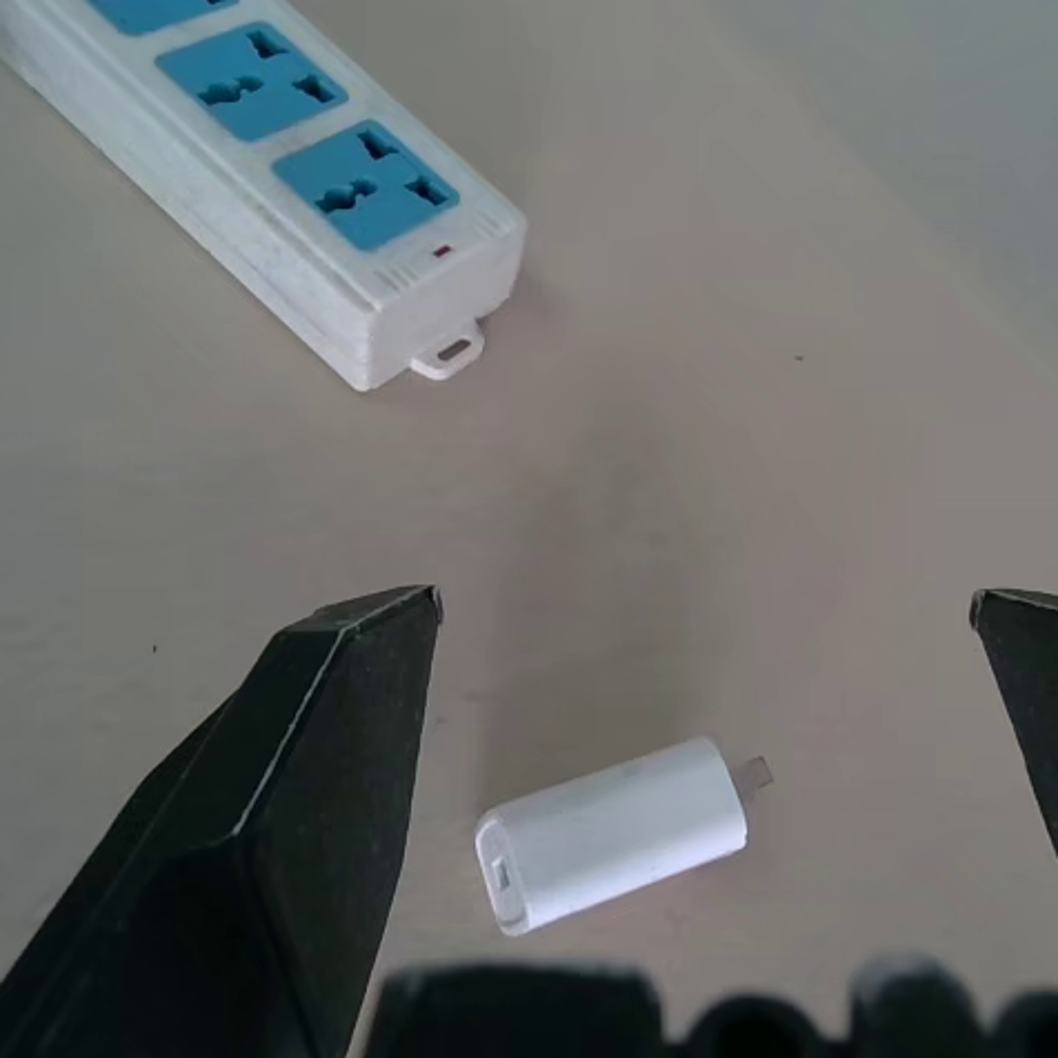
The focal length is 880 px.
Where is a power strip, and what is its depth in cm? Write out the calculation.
Position in the image: (336, 207)
Opposite edges: (171, 216), (332, 44)
Size in the image = √((332 - 171)² + (216 - 44)²) = 236 px
Physical size ≈ 5.3 cm
Distance = focal length × physical size / size in the image = 880 × 5.3 / 236 = 19.8 cm
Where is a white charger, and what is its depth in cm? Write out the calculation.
Position in the image: (565, 850)
Opposite edges: (603, 770), (646, 882)
Size in the image = √((646 - 603)² + (882 - 770)²) = 120 px
Physical size ≈ 2.2 cm
Distance = focal length × physical size / size in the image = 880 × 2.2 / 120 = 16.1 cm
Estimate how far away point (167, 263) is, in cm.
19.7
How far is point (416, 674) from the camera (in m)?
0.096
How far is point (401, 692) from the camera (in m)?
0.090
